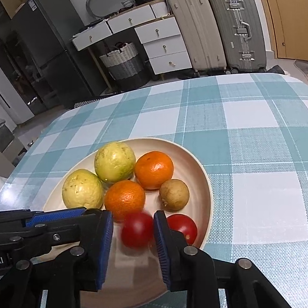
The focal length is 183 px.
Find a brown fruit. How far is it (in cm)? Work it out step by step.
Location: (175, 196)
Endpoints: (160, 198), (189, 191)
Size in the image = sqrt((189 - 160)^2 + (198 - 191)^2) = 30 px
Physical size: about 2.7 cm
Distance from the camera = focal length * physical size / size in the image = 183 * 2.7 / 30 = 16.5 cm
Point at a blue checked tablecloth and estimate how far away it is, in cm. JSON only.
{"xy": [272, 144], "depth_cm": 16.7}
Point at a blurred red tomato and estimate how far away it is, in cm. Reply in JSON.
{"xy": [137, 229], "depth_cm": 13.2}
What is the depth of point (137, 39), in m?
1.366
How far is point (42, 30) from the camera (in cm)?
121.9
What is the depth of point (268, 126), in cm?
18.5
